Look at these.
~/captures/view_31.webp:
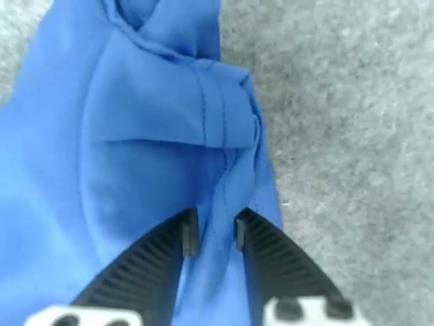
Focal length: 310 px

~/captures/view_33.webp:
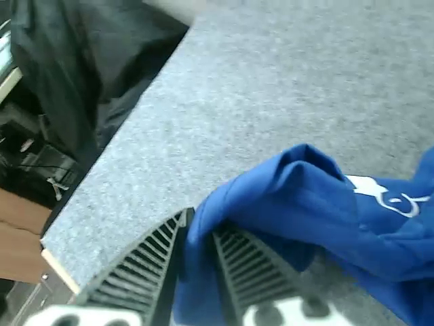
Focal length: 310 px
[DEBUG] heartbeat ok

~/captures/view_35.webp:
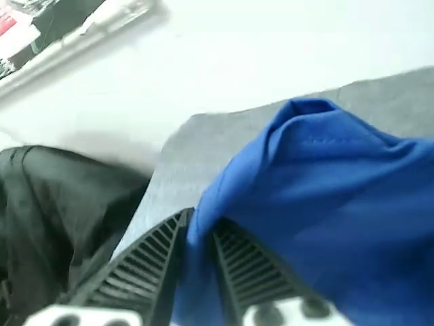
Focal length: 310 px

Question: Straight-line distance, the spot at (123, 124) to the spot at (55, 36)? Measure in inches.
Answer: 9 inches

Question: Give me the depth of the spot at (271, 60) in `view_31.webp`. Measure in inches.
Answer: 5 inches

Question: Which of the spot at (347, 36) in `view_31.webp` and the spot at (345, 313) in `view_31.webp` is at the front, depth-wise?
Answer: The spot at (345, 313) in `view_31.webp`

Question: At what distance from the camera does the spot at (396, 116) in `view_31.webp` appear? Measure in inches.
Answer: 5 inches

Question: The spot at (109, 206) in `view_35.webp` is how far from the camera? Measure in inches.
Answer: 24 inches

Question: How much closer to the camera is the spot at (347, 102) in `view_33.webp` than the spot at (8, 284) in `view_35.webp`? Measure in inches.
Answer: 15 inches

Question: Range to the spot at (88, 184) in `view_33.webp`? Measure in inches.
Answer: 18 inches

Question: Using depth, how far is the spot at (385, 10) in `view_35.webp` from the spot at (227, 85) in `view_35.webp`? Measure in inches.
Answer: 11 inches

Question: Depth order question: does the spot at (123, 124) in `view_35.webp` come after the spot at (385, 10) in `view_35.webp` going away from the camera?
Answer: Yep

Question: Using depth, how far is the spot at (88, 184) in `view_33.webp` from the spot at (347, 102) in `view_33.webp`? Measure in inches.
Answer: 15 inches

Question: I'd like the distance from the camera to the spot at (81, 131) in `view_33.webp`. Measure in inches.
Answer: 27 inches

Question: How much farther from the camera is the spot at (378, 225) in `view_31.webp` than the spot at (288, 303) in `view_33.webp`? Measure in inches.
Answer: 3 inches

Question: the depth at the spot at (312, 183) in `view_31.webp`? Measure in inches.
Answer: 6 inches

